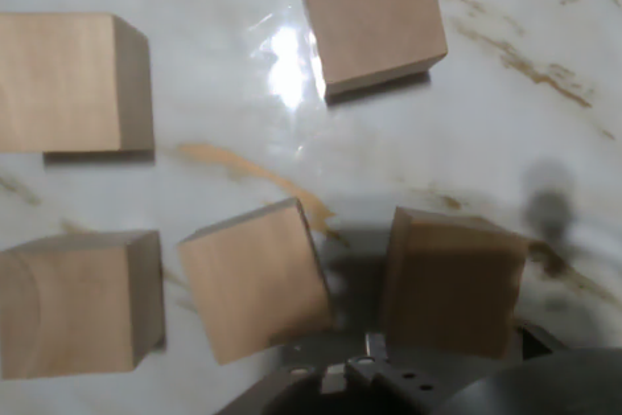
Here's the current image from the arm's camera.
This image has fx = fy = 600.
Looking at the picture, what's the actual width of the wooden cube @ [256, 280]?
5.9 centimetres
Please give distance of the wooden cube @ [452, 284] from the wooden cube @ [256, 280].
9.2 centimetres
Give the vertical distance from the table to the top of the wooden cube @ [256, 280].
5.8 centimetres
